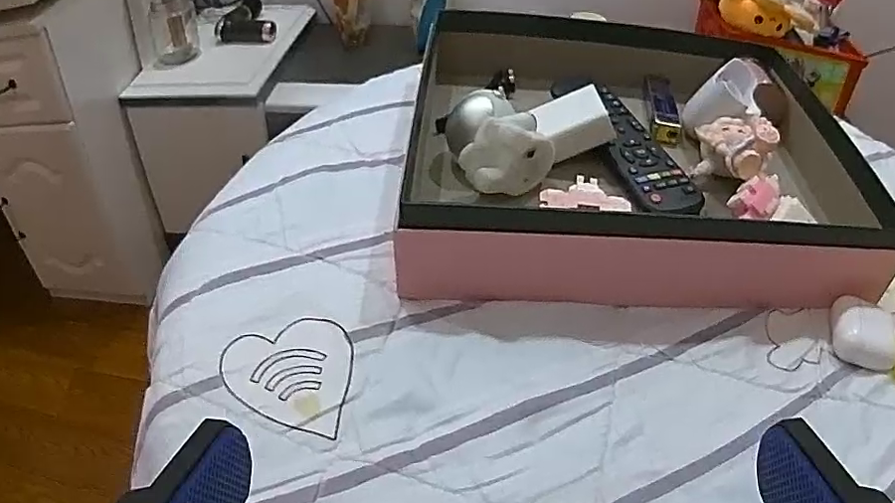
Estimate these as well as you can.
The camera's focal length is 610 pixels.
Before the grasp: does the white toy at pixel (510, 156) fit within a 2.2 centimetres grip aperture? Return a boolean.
False

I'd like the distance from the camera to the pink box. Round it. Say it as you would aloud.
Twenty-eight centimetres.

